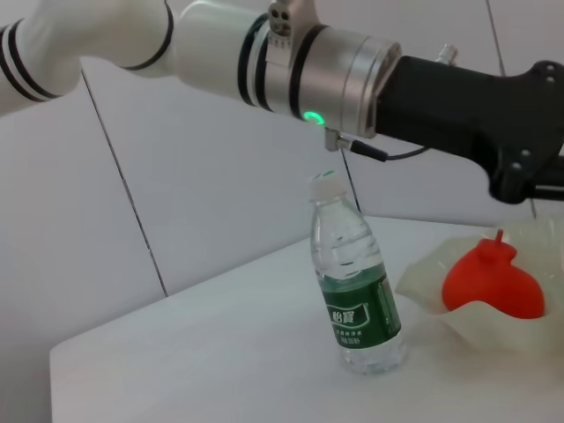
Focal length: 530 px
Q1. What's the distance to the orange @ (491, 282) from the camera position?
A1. Approx. 0.466 m.

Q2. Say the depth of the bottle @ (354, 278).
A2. Approx. 0.445 m.

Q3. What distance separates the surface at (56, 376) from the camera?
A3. Approx. 0.693 m.

